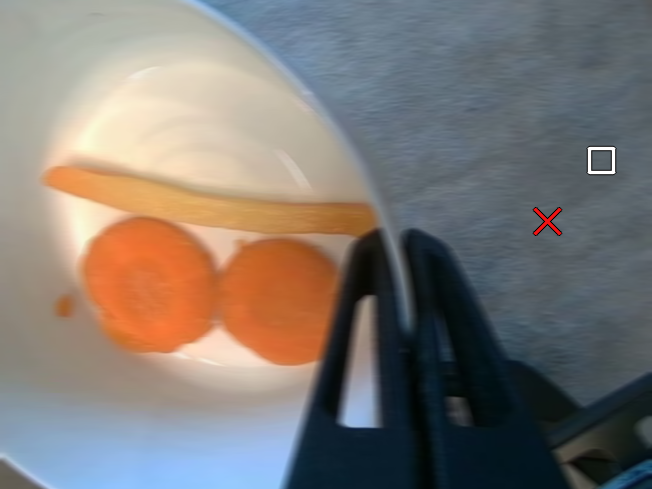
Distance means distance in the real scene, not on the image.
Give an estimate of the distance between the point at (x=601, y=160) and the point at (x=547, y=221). 3.8 inches
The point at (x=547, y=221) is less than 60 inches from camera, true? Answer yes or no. yes
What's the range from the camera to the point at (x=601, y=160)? 27.2 inches
